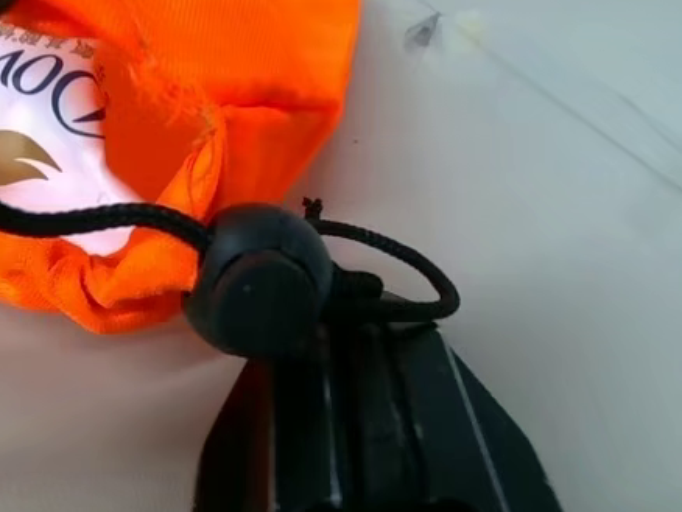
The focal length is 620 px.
Depth reading at the white tube at <16, 131>? No need to be exact. Write numbers in words.
Answer: Ten centimetres.
In terms of distance from the camera, by what margin does the surface at <44, 159> exceed the surface at <116, 266>? No need to be exact. Write numbers in words.
Answer: Two centimetres.
distance camera the surface at <254, 354>
No need to be exact. Write numbers in words.
Answer: Seven centimetres.
The surface at <291, 232> or the surface at <399, 154>, farther from camera?
Answer: The surface at <399, 154>.
So how far away from us is the surface at <189, 312> in this picture? No need to be exact. Write numbers in words.
Answer: Seven centimetres.
